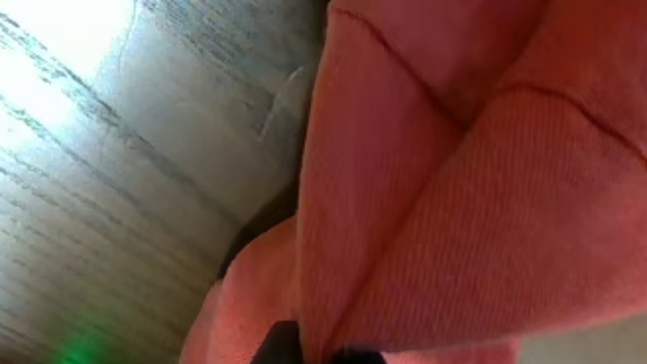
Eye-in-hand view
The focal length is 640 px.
Q: Measure how far the spot at x=522, y=8 and the spot at x=134, y=182 are from each other. Measure in cm. Leave out the unit.
A: 9.9
Q: Distance, the spot at x=510, y=146 to the spot at x=24, y=313 in cm? Leave out the unit.
A: 14.3
Q: Give me the range from the camera to the spot at x=24, y=313. Measure in cm. Leave out the unit.
A: 18.4
Q: Can you see whether the spot at x=73, y=48 or the spot at x=191, y=359 is farther from the camera?
A: spot at x=191, y=359
